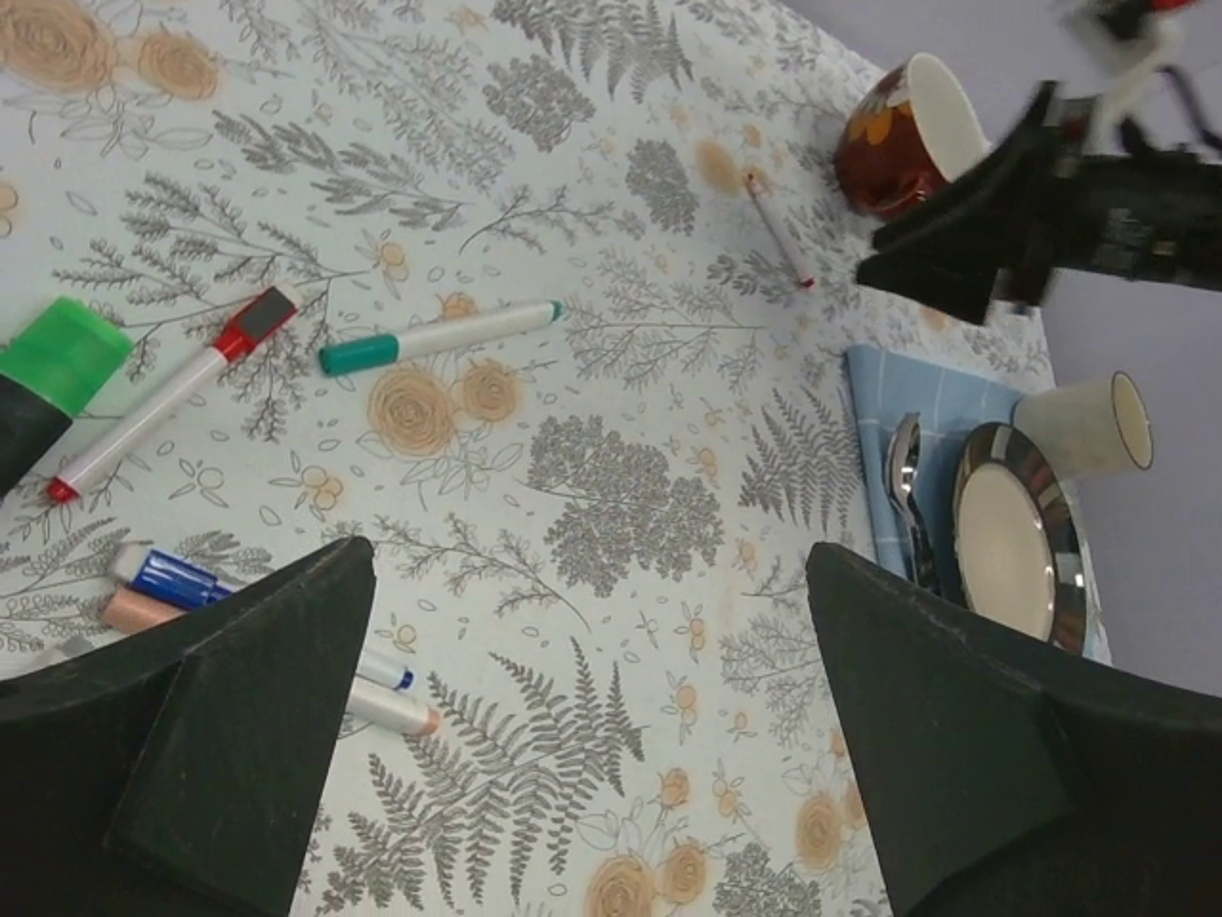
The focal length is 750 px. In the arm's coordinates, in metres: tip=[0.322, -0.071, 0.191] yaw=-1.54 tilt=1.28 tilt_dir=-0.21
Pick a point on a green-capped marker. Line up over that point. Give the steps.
Green-capped marker: at (65, 354)
Going straight down, the gripper lands at: (307, 626)
Gap right in the picture ≈ -0.092 m
Gap up in the picture ≈ 0.076 m
Picture right, in the arm's axes = (cos(yaw), sin(yaw)) = (cos(-1.54), sin(-1.54)) = (0.031, -1.000)
Picture up, in the arm's axes = (-sin(yaw), cos(yaw)) = (1.000, 0.031)
Move = gap right × picture right + gap up × picture up = -0.092 × (0.031, -1.000) + 0.076 × (1.000, 0.031) = (0.073, 0.094) m
New position = tip + move = (0.322, -0.071) + (0.073, 0.094) = (0.395, 0.023) m
Length of the move = √(0.073² + 0.094²) = 0.119 m
Lined up to begin with (within 0.02 m)? 0.119 ≥ 0.02, so no
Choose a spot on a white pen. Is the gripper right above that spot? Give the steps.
White pen: at (388, 348)
Going straight down, the gripper lands at: (307, 626)
Gap right in the picture ≈ 0.013 m
Gap up in the picture ≈ 0.113 m
Picture right, in the arm's axes = (cos(yaw), sin(yaw)) = (cos(-1.54), sin(-1.54)) = (0.031, -1.000)
Picture up, in the arm's axes = (-sin(yaw), cos(yaw)) = (1.000, 0.031)
Move = gap right × picture right + gap up × picture up = 0.013 × (0.031, -1.000) + 0.113 × (1.000, 0.031) = (0.113, -0.009) m
New position = tip + move = (0.322, -0.071) + (0.113, -0.009) = (0.435, -0.080) m
Length of the move = √(0.113² + (-0.009)²) = 0.113 m
Lined up (within 0.02 m)? 0.113 ≥ 0.02, so no
